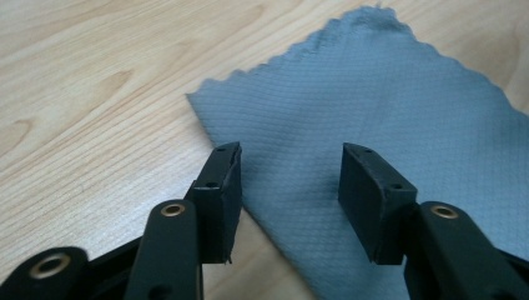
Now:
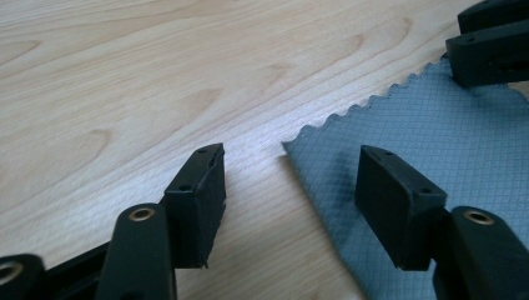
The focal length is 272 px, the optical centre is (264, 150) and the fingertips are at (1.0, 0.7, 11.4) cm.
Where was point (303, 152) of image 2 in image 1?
[205, 104]
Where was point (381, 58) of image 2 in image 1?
[280, 20]
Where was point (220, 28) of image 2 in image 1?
[132, 19]
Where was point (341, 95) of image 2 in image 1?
[244, 57]
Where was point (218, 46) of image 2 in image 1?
[131, 35]
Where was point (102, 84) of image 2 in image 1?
[25, 81]
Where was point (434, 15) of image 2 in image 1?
out of view
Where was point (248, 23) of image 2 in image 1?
[158, 11]
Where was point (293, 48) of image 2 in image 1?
[199, 25]
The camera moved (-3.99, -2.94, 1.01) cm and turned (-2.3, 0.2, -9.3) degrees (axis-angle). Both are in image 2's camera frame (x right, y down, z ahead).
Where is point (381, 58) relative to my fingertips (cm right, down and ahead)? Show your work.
In image 1: (280, 20)
Lens distortion: small
With the camera's turn undone = (280, 20) rotated by (2.3, -0.2, 9.3) degrees = (301, 11)
Parallax in x = 301 - 381 = -80 px
Pixels from centre = 301 - 264 = 37 px
Depth = (focal length × move right - pixels from centre × move ahead) / parallax = (272 × (-3.99) - 37 × 1.01) / (-80) = (-1085.28 - 37.37) / (-80) = -1122.65 / (-80) = 14.0 cm
Right of the camera = (x - centre x) × depth / focal length = (381 - 264) × 14.0 / 272 = 6.0 cm
Down from the camera = (y - centre y) × depth / focal length = (58 - 150) × 14.0 / 272 = -4.7 cm
From the fingertips = (right, down, depth) - fingertips = (6.0, -4.7, 14.0) - (1.0, 0.7, 11.4) = (5.0, -5.4, 2.6) cm
Between the fingers? no
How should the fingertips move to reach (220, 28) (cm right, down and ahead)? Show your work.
In image 1: (132, 19)
Lens distortion: small
With the camera's turn undone = (132, 19) rotated by (2.3, -0.2, 9.3) degrees = (152, -15)
Parallax in x = 152 - 220 = -68 px
Pixels from centre = 152 - 264 = -112 px
Depth = (focal length × move right - pixels from centre × move ahead) / parallax = (272 × (-3.99) - (-112) × 1.01) / (-68) = (-1085.28 - (-113.12)) / (-68) = -972.16 / (-68) = 14.3 cm
Right of the camera = (x - centre x) × depth / focal length = (220 - 264) × 14.3 / 272 = -2.3 cm
Down from the camera = (y - centre y) × depth / focal length = (28 - 150) × 14.3 / 272 = -6.4 cm
From the fingertips = (right, down, depth) - fingertips = (-2.3, -6.4, 14.3) - (1.0, 0.7, 11.4) = (-3.3, -7.1, 2.9) cm
Between the fingers? no
